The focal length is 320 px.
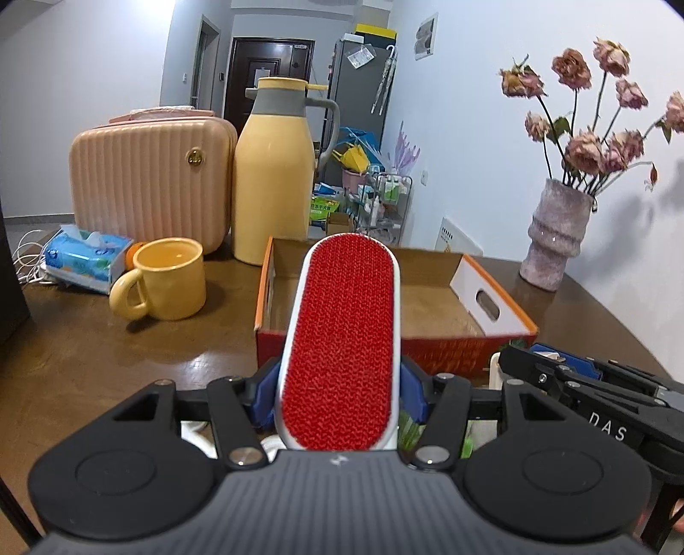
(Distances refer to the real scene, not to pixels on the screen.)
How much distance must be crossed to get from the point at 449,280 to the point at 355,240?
0.413 m

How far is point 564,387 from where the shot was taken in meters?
0.120

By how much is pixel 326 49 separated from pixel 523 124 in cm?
396.5

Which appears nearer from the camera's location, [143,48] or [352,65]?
[143,48]

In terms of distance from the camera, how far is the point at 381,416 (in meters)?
0.118

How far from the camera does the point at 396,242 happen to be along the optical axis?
2290 mm

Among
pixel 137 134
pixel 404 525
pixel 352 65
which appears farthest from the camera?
pixel 352 65

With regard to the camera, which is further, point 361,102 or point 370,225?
point 361,102

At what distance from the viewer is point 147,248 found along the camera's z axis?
382 mm

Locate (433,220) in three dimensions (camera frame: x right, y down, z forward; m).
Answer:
(0.533, -0.372, 1.765)

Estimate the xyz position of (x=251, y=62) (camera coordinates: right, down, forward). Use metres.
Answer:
(-1.281, -3.202, 3.653)

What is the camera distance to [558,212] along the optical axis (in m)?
0.547

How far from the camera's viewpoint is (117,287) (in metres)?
0.310

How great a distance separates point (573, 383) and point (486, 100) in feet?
4.905

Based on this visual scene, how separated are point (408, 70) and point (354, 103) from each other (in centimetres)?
67.0

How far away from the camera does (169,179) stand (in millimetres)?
436

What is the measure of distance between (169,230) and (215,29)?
153.23 inches

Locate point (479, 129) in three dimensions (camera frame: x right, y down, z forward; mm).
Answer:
(646, -729, 1262)

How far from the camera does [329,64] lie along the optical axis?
3.783 metres

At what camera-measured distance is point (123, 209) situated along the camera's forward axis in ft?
1.446

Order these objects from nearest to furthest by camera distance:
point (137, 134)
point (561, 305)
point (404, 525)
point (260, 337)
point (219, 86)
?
1. point (404, 525)
2. point (260, 337)
3. point (137, 134)
4. point (561, 305)
5. point (219, 86)

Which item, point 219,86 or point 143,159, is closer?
point 143,159

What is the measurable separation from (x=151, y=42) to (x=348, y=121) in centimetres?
197.6
